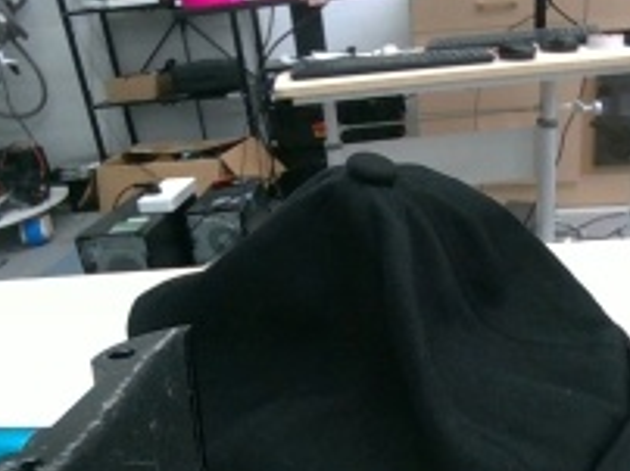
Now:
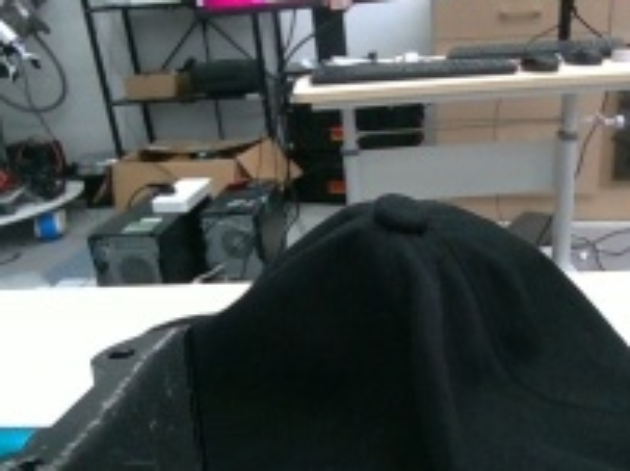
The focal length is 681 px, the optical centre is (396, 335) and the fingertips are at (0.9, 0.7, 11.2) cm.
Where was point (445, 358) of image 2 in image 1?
[414, 292]
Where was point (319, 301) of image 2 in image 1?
[301, 249]
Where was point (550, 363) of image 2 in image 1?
[515, 307]
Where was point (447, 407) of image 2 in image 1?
[417, 333]
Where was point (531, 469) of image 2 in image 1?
[496, 391]
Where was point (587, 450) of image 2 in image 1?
[548, 377]
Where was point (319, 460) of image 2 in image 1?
[305, 390]
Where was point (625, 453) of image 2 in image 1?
[582, 379]
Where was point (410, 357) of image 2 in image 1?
[383, 293]
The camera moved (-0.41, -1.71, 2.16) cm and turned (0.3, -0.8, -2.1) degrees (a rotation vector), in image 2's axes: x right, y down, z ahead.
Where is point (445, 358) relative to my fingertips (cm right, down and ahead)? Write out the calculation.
In image 1: (414, 292)
Lens distortion: small
Corrected for the turn = (414, 292) rotated by (-0.3, 0.8, 2.1) degrees = (425, 296)
Shift in y = 296 - 358 = -62 px
Pixels from centre = 296 - 335 = -39 px
Depth = (focal length * move down - pixels from centre * move ahead) / shift = (681 * (-1.71) - (-39) * 2.16) / (-62) = (-1164.51 - (-84.24)) / (-62) = -1080.27 / (-62) = 17.4 cm
Right of the camera = (x - centre x) * depth / focal length = (445 - 396) * 17.4 / 681 = 1.3 cm
Down from the camera = (y - centre y) * depth / focal length = (358 - 335) * 17.4 / 681 = 0.6 cm
Offset = (right, down, depth) - fingertips = (1.3, 0.6, 17.4) - (0.9, 0.7, 11.2) = (0.4, -0.1, 6.2) cm
Between the fingers? no
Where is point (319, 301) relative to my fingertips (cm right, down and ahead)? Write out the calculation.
In image 1: (301, 249)
Lens distortion: small
Corrected for the turn = (301, 249) rotated by (-0.3, 0.8, 2.1) degrees = (314, 250)
Shift in y = 250 - 301 = -51 px
Pixels from centre = 250 - 335 = -85 px
Depth = (focal length * move down - pixels from centre * move ahead) / shift = (681 * (-1.71) - (-85) * 2.16) / (-51) = (-1164.51 - (-183.6)) / (-51) = -980.91 / (-51) = 19.2 cm
Right of the camera = (x - centre x) * depth / focal length = (319 - 396) * 19.2 / 681 = -2.2 cm
Down from the camera = (y - centre y) * depth / focal length = (301 - 335) * 19.2 / 681 = -1.0 cm
Offset = (right, down, depth) - fingertips = (-2.2, -1.0, 19.2) - (0.9, 0.7, 11.2) = (-3.1, -1.7, 8.0) cm
Between the fingers? no
